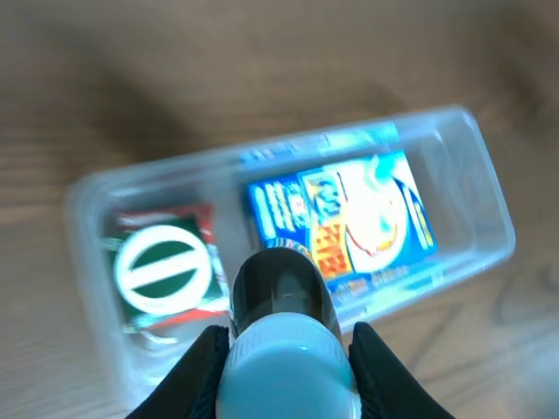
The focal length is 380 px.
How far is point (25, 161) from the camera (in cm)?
28.1
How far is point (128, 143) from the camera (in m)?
0.311
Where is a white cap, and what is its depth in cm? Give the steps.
Position in the image: (289, 378)
Endpoints: (225, 366), (349, 366)
Size in the image = 349 - 225 = 124 px
Real size: about 2.4 cm
Distance from the camera = focal length * real size / size in the image = 380 * 2.4 / 124 = 7.4 cm
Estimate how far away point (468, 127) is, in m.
0.317
